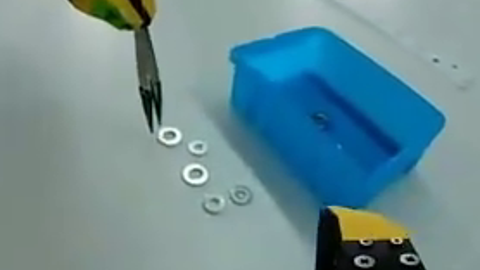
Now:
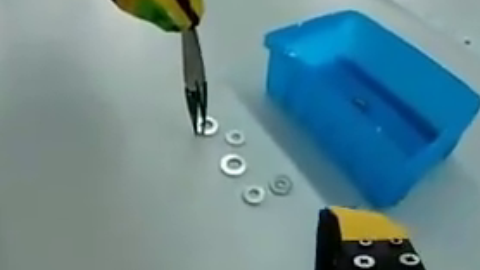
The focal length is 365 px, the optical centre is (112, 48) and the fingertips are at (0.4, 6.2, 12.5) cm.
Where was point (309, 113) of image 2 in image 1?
[272, 126]
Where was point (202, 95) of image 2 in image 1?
[156, 95]
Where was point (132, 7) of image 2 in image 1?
[87, 7]
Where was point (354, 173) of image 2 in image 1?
[314, 186]
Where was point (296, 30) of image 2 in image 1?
[262, 45]
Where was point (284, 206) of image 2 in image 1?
[243, 216]
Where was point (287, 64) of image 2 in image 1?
[251, 79]
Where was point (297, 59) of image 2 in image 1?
[261, 74]
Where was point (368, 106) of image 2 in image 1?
[331, 121]
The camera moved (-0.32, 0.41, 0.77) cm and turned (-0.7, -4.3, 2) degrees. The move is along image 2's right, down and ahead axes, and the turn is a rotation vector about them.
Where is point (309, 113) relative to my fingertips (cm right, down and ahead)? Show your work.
Match in image 1: (272, 126)
Lens distortion: too large to triangulate
Depth: about 24.0 cm
Right of the camera: about 14.7 cm
Down from the camera: about 4.8 cm
From the fingertips = (right, down, depth) - fingertips = (14.7, 4.8, 24.0) - (0.4, 6.2, 12.5) = (14.3, -1.4, 11.5) cm
Is that point where the fingertips would close? no
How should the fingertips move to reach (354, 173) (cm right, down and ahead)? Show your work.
Match in image 1: (314, 186)
Lens distortion: too large to triangulate
Depth: about 19.6 cm
Right of the camera: about 16.4 cm
Down from the camera: about 8.5 cm
From the fingertips = (right, down, depth) - fingertips = (16.4, 8.5, 19.6) - (0.4, 6.2, 12.5) = (16.0, 2.3, 7.1) cm
Is that point where the fingertips would close? no
